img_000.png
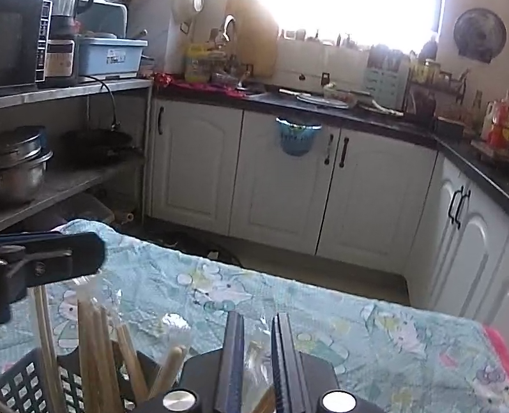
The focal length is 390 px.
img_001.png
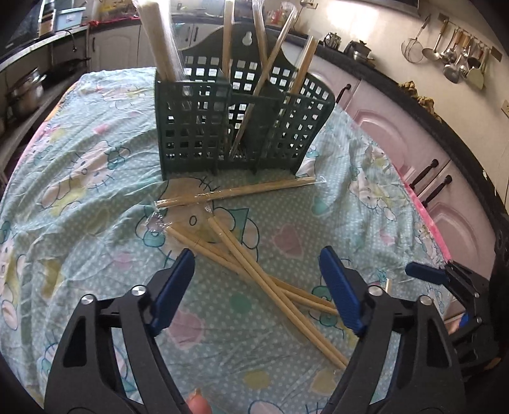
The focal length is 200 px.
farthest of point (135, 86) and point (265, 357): point (135, 86)
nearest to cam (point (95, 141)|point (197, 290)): point (197, 290)
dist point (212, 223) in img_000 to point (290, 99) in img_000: 0.68 m
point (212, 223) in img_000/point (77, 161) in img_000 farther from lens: point (212, 223) in img_000
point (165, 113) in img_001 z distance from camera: 0.14 m
